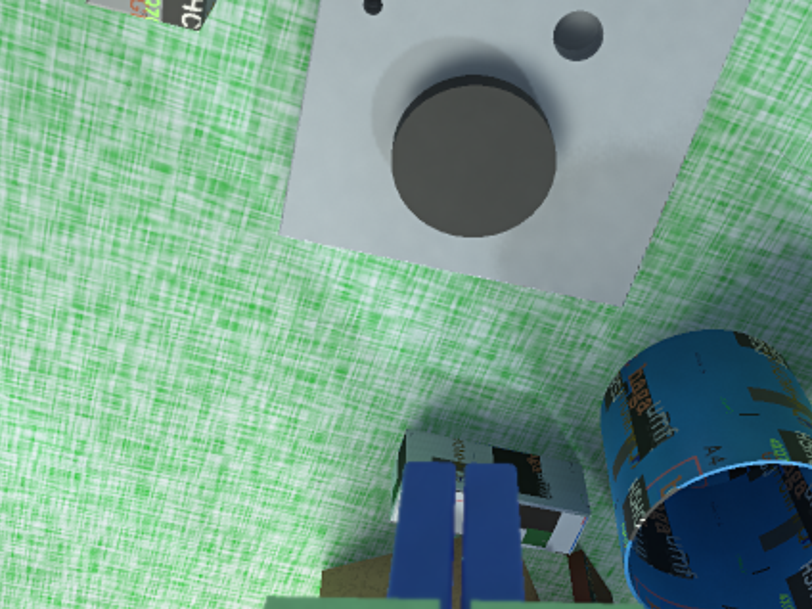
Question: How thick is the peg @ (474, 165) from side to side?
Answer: 0.04 m.

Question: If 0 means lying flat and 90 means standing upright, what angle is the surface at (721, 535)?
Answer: 88°.

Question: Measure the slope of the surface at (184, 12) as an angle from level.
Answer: 0°.

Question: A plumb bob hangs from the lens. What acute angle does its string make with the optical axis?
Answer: 33°.

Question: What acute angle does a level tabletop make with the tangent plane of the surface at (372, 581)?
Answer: 90°.

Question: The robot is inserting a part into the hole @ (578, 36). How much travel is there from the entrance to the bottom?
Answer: 0.01 m.

